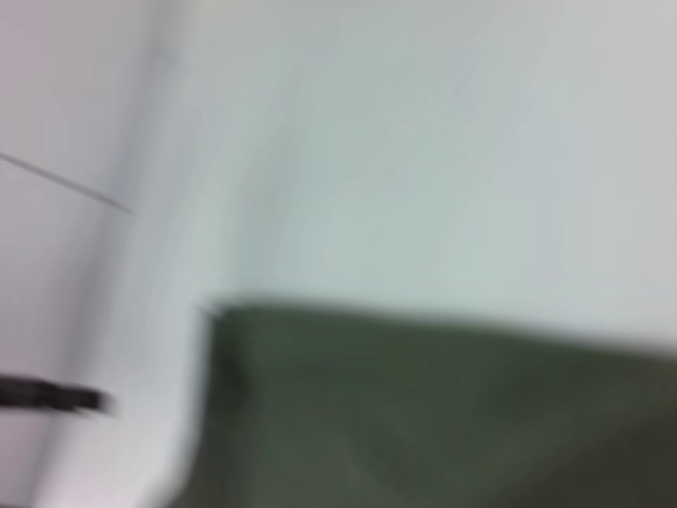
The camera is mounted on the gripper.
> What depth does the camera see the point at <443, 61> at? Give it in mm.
About 472 mm.
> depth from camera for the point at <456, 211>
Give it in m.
About 0.427 m.
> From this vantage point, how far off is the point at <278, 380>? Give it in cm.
About 49.9 cm.
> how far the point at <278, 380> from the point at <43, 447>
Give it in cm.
About 48.5 cm.
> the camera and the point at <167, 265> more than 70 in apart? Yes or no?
No.
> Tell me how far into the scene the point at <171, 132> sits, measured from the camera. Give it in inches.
About 31.0 in.
